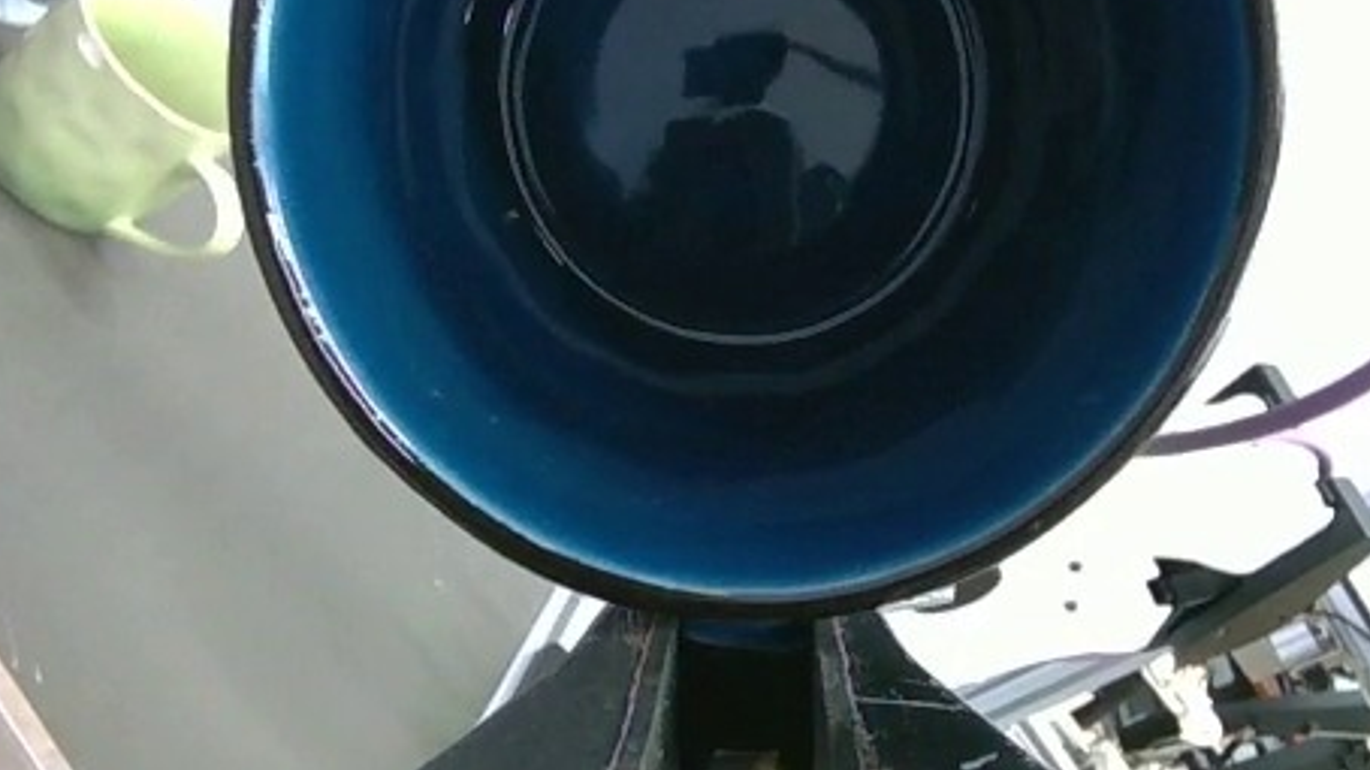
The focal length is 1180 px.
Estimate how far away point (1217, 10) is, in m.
0.105
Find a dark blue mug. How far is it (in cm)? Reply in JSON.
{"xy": [761, 101], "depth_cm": 15.1}
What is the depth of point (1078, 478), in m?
0.112
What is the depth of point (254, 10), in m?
0.102
